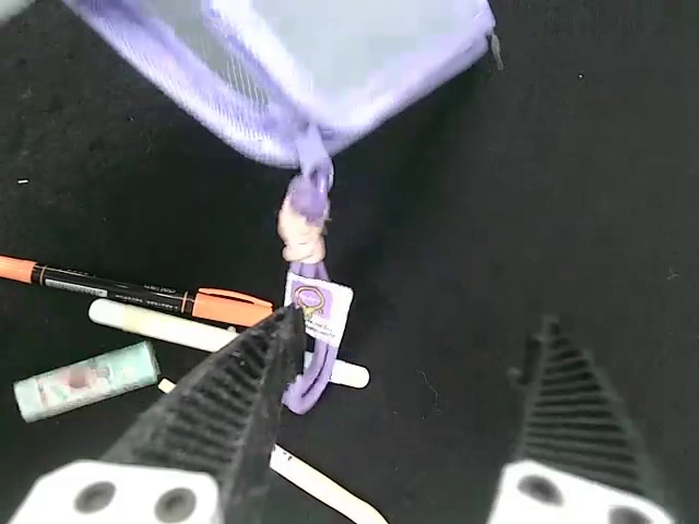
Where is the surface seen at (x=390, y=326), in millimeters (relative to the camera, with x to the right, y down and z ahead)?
(26, 39, 277)

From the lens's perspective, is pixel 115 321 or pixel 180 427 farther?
pixel 115 321

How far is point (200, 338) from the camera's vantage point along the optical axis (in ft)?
0.808

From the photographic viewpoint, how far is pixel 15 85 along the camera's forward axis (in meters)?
0.244

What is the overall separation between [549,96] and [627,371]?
0.174m

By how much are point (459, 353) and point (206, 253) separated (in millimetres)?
151

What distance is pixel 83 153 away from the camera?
0.823 feet

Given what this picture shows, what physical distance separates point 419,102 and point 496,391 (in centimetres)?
17.3

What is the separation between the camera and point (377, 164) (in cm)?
28.1

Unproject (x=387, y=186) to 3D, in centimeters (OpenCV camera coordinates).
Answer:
(2.5, -4.0, 28.1)

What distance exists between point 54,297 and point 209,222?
0.083m

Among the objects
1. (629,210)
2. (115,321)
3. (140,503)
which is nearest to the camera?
(140,503)

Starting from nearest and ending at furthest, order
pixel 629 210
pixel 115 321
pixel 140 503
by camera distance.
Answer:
pixel 140 503 → pixel 115 321 → pixel 629 210

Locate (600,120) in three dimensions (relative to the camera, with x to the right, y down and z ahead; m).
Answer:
(0.159, -0.084, 0.308)

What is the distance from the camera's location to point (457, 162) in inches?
11.43

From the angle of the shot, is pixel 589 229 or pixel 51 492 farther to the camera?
pixel 589 229

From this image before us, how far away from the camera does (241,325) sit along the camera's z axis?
10.04 inches

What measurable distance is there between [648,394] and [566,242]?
107 mm

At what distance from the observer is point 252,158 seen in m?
0.268

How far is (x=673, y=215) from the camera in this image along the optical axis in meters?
0.315

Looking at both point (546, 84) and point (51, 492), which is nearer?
point (51, 492)

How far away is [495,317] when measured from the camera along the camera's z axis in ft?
0.948

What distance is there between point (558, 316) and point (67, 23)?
12.31 inches
